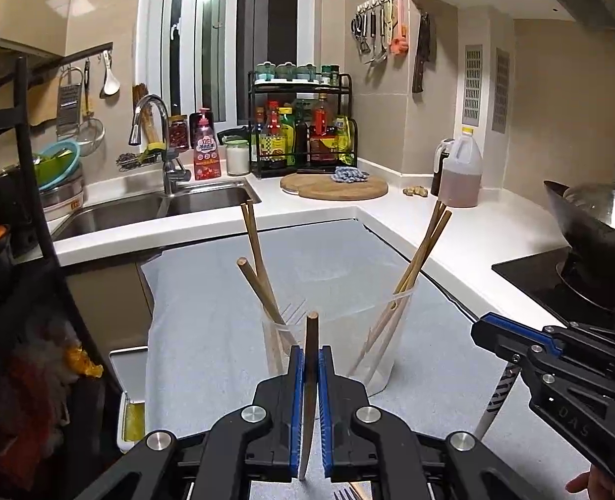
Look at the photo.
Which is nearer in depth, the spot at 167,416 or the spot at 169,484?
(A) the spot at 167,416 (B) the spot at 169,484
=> (B) the spot at 169,484
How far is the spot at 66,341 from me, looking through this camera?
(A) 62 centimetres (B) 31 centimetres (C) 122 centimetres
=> (A) 62 centimetres
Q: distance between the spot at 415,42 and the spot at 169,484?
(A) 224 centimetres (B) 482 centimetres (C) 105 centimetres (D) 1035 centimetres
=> (C) 105 centimetres
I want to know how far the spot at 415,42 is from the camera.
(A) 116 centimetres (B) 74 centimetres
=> (B) 74 centimetres
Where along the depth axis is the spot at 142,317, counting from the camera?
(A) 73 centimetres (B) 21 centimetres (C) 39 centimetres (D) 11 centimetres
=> (A) 73 centimetres
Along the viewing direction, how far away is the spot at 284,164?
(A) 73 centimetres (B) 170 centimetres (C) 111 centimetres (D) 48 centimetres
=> (C) 111 centimetres
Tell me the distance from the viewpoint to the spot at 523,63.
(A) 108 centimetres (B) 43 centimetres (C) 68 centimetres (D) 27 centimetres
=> (C) 68 centimetres
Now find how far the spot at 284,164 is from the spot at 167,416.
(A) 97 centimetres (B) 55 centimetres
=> (A) 97 centimetres
